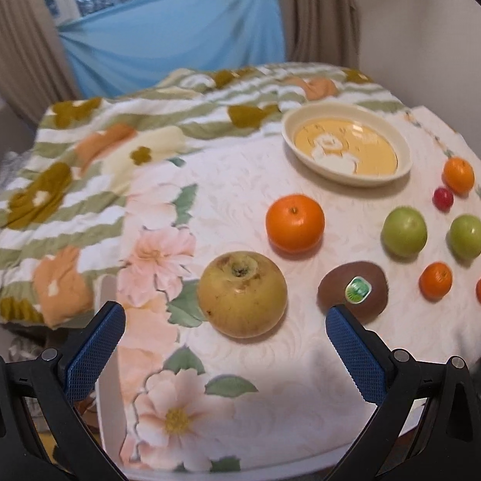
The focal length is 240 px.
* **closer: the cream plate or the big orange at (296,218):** The big orange
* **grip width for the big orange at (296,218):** 6 cm
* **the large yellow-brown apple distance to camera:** 16 cm
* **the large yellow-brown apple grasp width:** 7 cm
